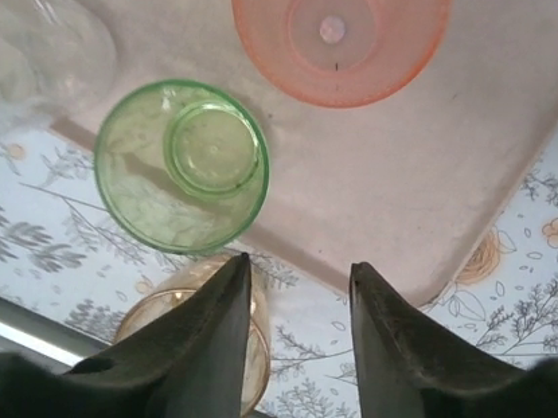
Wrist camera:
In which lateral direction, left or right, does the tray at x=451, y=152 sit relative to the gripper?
Right
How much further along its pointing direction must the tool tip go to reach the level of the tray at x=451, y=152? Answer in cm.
~12.9 cm
